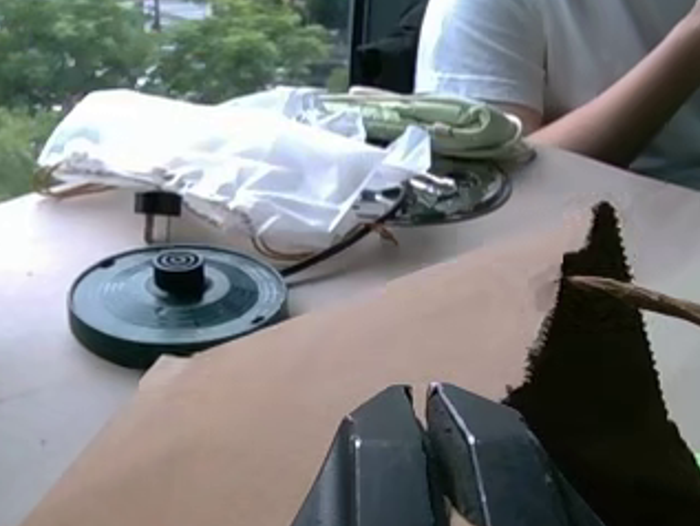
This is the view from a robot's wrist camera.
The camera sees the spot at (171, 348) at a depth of 16 in.
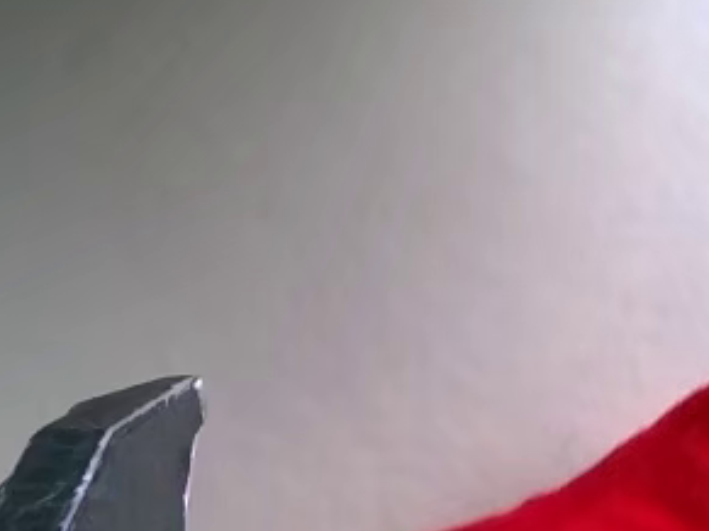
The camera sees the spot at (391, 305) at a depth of 7 in.
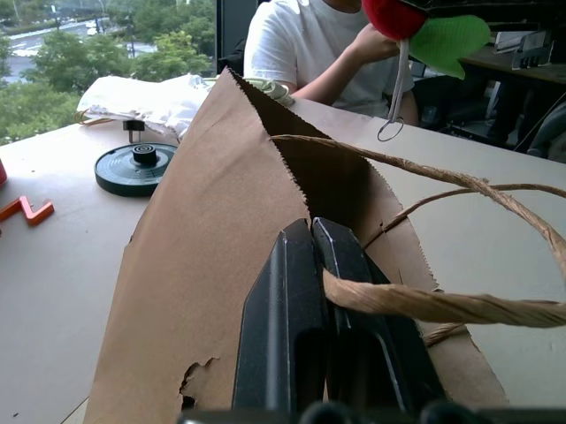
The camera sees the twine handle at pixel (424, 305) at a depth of 2 in.
